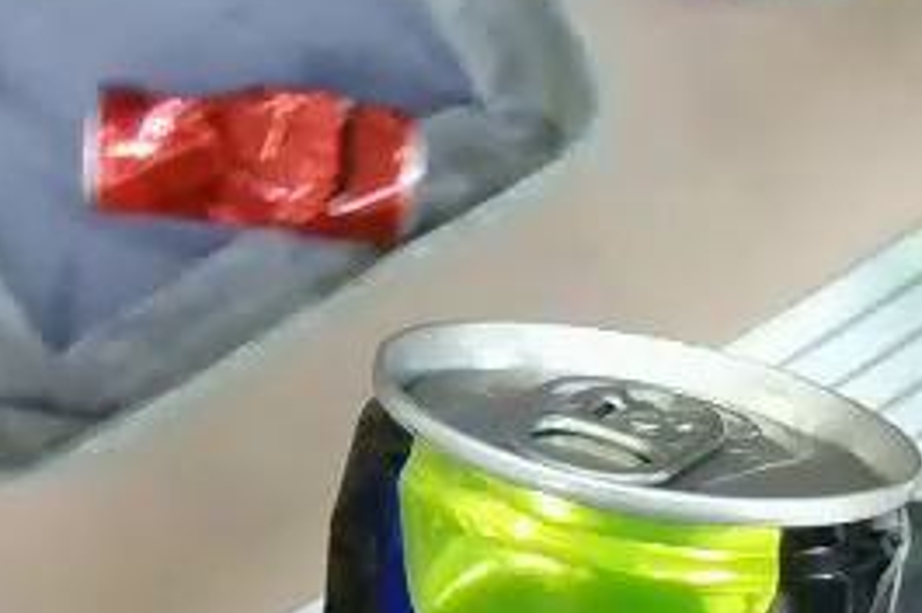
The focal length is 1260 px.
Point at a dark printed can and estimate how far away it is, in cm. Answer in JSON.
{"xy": [621, 548], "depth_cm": 11.0}
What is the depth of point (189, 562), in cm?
56.9
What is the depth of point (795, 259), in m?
0.576
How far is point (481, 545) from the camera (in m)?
0.113
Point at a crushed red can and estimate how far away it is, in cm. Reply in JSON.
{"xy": [297, 158], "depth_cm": 46.3}
